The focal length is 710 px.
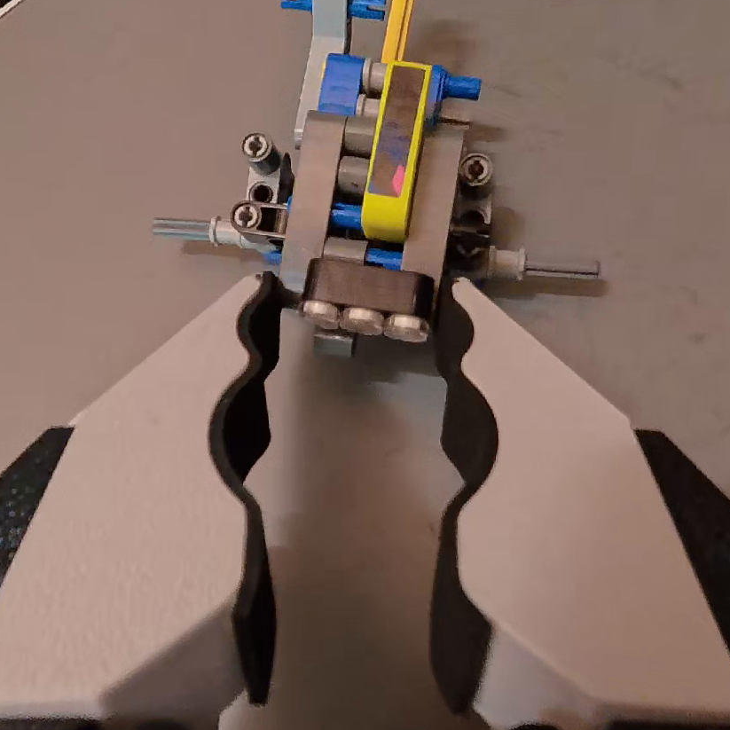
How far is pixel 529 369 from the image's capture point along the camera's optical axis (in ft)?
0.349

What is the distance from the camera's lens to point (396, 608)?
5.79 inches

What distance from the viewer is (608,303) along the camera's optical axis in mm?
165

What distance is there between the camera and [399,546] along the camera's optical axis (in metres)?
0.151

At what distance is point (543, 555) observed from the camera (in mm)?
78

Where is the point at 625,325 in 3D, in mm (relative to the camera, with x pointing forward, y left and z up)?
(162, -59, 9)

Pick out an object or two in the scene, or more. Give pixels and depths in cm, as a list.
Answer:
- brick-built model [372, 175]: 13.2 cm

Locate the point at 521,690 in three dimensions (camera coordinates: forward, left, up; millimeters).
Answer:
(68, -15, -31)

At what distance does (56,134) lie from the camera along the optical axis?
7.83 inches

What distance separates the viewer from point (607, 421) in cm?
9.7

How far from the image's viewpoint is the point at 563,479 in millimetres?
88
